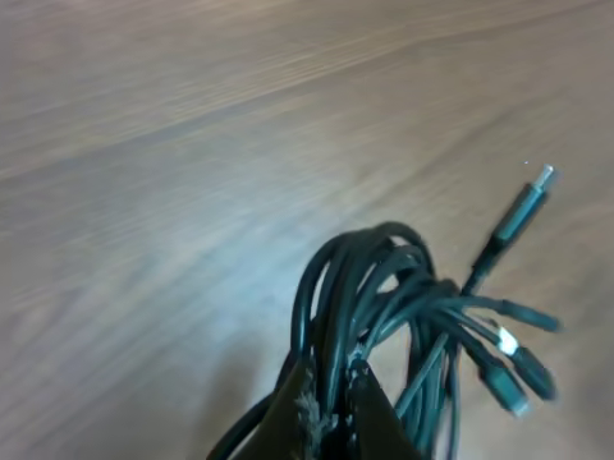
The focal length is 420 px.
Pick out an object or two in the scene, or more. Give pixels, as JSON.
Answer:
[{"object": "cords", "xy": [371, 288]}]

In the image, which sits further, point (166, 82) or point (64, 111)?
point (166, 82)

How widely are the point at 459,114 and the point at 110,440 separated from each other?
0.374 metres

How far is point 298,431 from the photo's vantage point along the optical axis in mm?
62

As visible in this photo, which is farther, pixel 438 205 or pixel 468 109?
pixel 468 109

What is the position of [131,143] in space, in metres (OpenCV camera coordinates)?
(-0.127, -0.063, 0.314)

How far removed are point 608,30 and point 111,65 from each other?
1.807ft

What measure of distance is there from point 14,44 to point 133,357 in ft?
0.809

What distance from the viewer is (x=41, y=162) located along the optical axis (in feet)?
0.974

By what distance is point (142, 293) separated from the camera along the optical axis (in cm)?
28.2

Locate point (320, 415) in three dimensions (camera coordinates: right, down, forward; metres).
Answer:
(0.003, 0.035, 0.078)

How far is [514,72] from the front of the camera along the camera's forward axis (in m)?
0.419

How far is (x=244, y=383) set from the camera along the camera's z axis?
0.275m

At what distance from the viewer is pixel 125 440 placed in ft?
0.832

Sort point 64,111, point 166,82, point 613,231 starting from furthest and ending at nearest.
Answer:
point 613,231, point 166,82, point 64,111

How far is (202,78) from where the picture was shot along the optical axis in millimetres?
343

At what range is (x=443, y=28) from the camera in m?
0.417

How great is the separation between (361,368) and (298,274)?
22.2 centimetres
